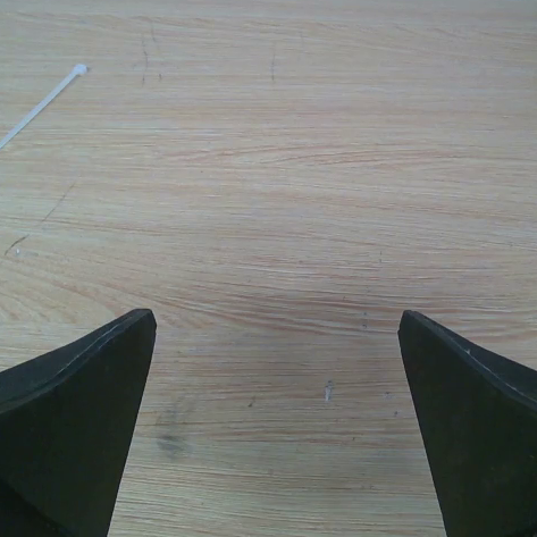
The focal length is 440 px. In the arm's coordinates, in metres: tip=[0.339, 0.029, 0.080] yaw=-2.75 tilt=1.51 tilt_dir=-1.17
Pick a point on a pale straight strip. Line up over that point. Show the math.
Pale straight strip: at (81, 68)
Going straight down, the gripper lands at: (289, 395)
Offset right in the image: about -0.169 m
Offset up in the image: about 0.254 m
Image right, in the arm's axes = (cos(yaw), sin(yaw)) = (cos(-2.75), sin(-2.75)) = (-0.924, -0.382)
Image up, in the arm's axes = (-sin(yaw), cos(yaw)) = (0.382, -0.924)
Move = offset right * image right + offset up * image up = -0.169 * (-0.924, -0.382) + 0.254 * (0.382, -0.924) = (0.253, -0.170) m
Goal = tip + move = (0.339, 0.029) + (0.253, -0.170) = (0.592, -0.141) m
Distance to move = sqrt(0.253^2 + (-0.170)^2) = 0.305 m
Lined up to begin with (within 0.02 m)? 0.305 >= 0.02, so no
